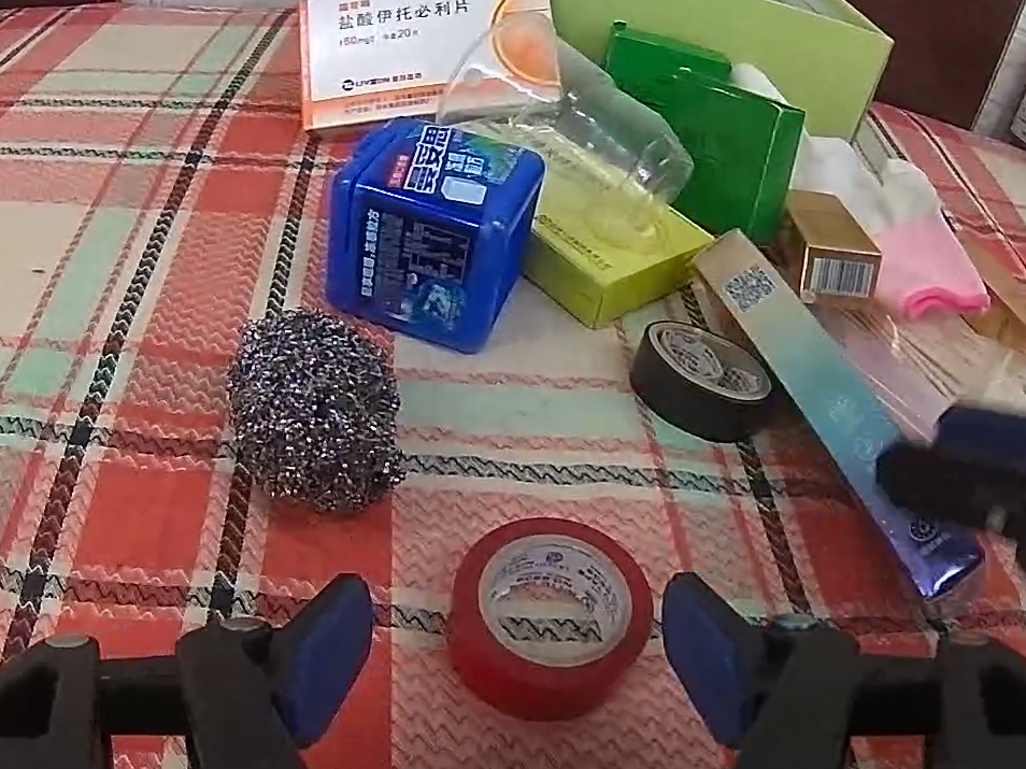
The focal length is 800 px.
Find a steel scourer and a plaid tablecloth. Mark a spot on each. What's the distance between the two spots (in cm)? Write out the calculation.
Steel scourer: pixel (314, 422), depth ~ 17.6 cm
Plaid tablecloth: pixel (97, 267), depth ~ 25.5 cm
Difference across the image ~ 11.6 cm
Depth difference = 25.5 - 17.6 = 7.9 cm
Straight-line distance = sqrt(difference across the image**2 + depth difference**2) = sqrt(11.6**2 + 7.9**2) = 14.0 cm
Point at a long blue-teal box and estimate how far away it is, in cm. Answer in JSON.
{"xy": [830, 396], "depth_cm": 22.3}
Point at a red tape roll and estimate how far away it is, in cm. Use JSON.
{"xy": [552, 617], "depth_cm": 19.3}
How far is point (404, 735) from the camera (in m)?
0.16
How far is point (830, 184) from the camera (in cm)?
35.5
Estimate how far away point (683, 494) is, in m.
0.23
